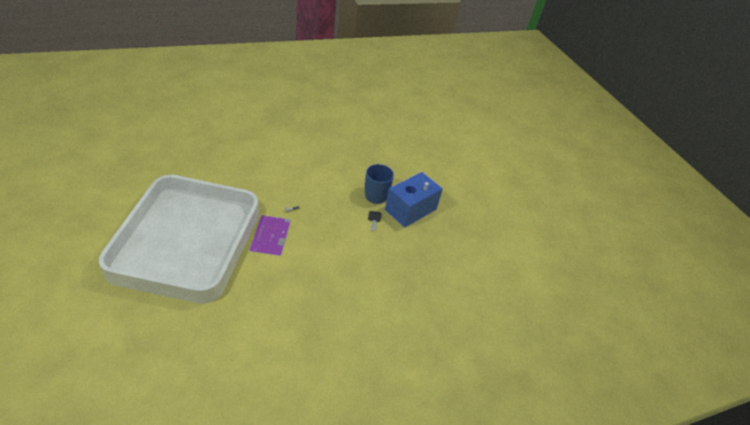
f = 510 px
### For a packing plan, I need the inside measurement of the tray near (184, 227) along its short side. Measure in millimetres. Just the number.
175

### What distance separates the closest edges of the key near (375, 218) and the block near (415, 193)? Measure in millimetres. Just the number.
14

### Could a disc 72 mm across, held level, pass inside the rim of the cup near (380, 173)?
no

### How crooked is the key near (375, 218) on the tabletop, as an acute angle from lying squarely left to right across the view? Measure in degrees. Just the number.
85

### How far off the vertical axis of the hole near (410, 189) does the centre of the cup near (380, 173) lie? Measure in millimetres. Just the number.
66

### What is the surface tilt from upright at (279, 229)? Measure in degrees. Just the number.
90

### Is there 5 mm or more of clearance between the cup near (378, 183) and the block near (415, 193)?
yes

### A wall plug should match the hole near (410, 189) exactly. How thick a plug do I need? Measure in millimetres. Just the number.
21

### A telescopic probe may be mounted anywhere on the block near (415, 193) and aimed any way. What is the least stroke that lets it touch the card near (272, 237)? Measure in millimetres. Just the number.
177

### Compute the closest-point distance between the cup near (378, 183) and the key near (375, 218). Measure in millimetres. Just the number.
22

